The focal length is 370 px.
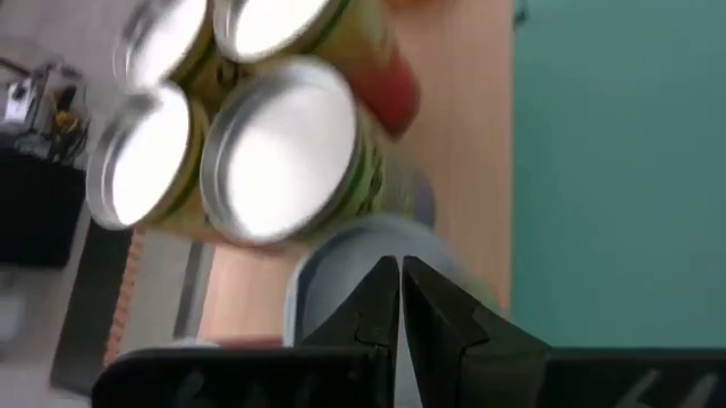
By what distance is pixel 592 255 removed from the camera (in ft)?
0.944

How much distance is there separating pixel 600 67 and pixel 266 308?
13.40 inches

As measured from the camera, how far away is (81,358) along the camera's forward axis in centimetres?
177.6

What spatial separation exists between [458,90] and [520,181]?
0.484 feet

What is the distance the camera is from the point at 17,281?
2182mm

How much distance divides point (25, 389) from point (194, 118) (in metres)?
2.632

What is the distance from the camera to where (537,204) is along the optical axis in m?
0.315

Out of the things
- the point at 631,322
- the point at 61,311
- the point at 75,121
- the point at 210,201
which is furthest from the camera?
the point at 75,121

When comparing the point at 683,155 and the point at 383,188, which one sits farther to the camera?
the point at 683,155

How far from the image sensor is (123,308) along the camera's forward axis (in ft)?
5.700

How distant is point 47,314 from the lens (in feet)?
6.499

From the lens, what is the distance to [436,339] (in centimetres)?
7.0

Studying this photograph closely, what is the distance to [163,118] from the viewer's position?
163 millimetres

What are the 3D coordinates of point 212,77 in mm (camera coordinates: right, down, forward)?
(-76, -64, 181)

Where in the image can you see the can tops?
(285, 149)

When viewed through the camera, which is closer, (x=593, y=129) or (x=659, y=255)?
(x=659, y=255)

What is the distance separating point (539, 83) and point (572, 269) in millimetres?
172

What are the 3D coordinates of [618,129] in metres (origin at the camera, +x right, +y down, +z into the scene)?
(0.210, -0.065, 0.302)
